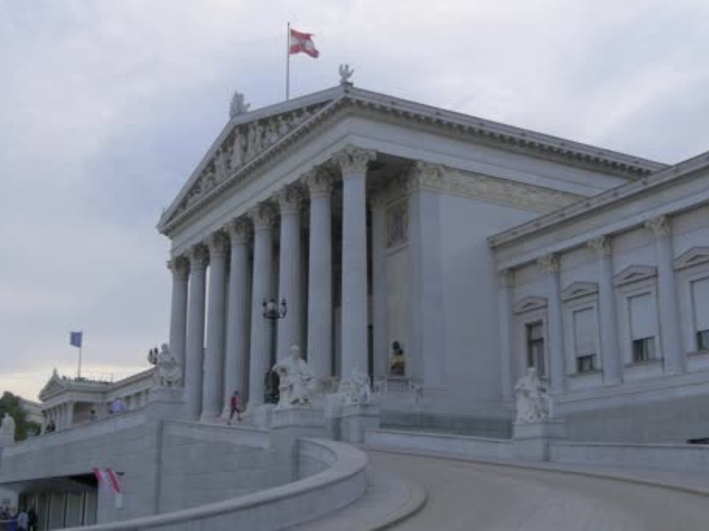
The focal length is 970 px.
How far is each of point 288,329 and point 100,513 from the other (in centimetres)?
1318

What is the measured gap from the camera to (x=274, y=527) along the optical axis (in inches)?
513

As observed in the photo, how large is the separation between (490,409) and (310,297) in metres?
9.39

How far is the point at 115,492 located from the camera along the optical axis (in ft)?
114

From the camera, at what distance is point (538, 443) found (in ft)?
81.0

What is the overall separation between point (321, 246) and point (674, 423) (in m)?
17.4

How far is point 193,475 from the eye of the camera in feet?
98.1

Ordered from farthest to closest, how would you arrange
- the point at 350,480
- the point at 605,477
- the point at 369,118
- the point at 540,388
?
the point at 369,118
the point at 540,388
the point at 605,477
the point at 350,480

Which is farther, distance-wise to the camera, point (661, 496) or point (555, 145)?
point (555, 145)

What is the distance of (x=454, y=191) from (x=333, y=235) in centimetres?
1271

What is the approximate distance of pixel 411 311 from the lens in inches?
1693

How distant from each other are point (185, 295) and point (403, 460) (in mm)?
41243

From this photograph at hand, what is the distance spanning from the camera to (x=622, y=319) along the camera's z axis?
38.5 metres

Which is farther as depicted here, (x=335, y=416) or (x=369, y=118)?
(x=369, y=118)

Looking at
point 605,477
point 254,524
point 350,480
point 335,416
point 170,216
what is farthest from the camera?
point 170,216

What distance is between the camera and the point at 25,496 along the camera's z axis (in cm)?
5446

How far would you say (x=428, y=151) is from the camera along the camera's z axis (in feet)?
144

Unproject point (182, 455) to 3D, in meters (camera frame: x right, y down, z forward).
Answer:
(-5.48, 6.08, 30.68)

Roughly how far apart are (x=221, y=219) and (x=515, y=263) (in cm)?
1909

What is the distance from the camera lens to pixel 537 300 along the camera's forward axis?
42542 millimetres

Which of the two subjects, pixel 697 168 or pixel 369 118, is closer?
pixel 697 168

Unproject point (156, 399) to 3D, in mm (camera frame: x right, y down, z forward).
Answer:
(-6791, 4609, 32892)

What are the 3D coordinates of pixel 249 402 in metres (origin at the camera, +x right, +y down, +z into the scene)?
(-5.27, 6.92, 48.44)
